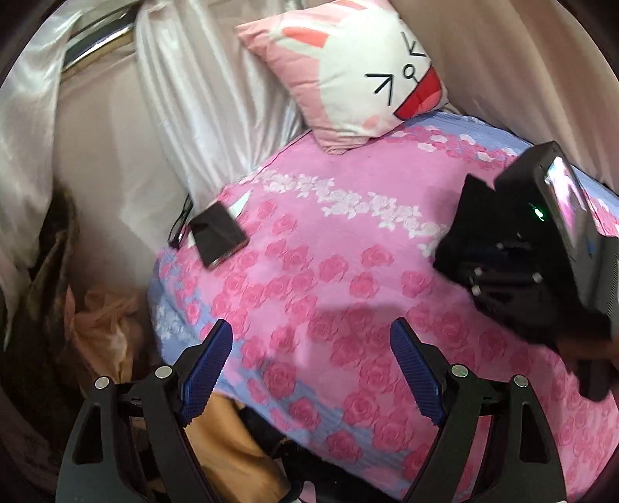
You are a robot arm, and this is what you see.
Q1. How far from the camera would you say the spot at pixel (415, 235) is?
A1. 274 millimeters

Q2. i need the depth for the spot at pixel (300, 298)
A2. 258 millimeters

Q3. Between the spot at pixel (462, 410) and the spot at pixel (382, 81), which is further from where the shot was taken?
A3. The spot at pixel (382, 81)

